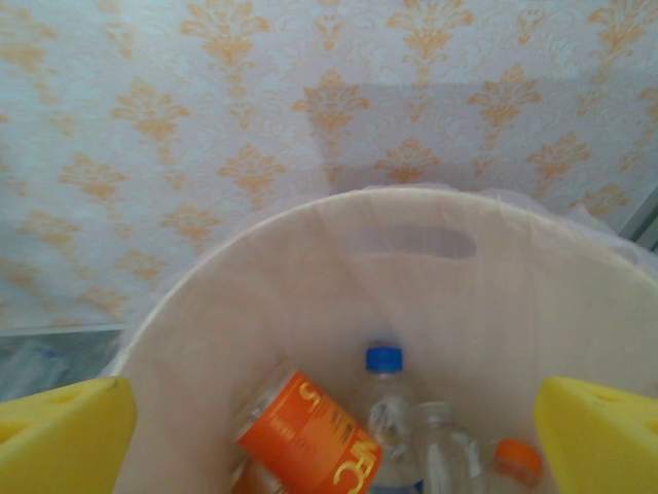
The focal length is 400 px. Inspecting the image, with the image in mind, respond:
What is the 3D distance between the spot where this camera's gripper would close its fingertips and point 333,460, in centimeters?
17.0

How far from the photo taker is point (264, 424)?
0.777ft

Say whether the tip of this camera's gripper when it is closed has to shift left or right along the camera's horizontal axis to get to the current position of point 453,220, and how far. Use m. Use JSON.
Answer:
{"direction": "right", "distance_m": 0.071}

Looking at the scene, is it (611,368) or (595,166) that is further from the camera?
(595,166)

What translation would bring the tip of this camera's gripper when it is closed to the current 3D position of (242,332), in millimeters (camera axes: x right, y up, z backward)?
(-54, -18, -144)

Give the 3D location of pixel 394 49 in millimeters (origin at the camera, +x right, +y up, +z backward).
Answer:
(44, 141, -291)

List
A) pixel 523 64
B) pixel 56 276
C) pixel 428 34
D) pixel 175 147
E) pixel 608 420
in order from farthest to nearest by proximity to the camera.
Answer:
pixel 56 276, pixel 175 147, pixel 523 64, pixel 428 34, pixel 608 420

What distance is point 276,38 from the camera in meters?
0.28

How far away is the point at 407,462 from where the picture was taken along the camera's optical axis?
30.2 centimetres

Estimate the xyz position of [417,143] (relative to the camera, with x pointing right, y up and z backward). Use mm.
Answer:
(75, 88, -353)

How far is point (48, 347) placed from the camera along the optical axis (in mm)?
467

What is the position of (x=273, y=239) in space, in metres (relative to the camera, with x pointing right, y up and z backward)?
(-0.033, 0.002, -0.222)

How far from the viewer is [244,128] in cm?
33.1

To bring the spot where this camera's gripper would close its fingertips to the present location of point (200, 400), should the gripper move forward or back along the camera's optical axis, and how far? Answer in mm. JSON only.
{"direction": "forward", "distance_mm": 122}

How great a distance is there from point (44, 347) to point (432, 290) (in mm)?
447

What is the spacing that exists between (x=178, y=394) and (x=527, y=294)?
205 millimetres

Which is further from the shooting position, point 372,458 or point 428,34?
point 428,34

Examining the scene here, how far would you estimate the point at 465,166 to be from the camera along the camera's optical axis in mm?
376

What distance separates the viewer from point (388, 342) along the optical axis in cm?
32.5

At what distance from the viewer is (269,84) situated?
0.30 metres

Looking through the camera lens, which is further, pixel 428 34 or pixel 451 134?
pixel 451 134

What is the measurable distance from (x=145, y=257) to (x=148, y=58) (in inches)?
8.96

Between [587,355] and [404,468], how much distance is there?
0.16 m

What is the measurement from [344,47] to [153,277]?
0.34m

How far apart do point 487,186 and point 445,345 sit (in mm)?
171

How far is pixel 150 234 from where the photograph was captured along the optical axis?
0.42m

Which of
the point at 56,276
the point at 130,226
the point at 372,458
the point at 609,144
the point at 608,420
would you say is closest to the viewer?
the point at 608,420
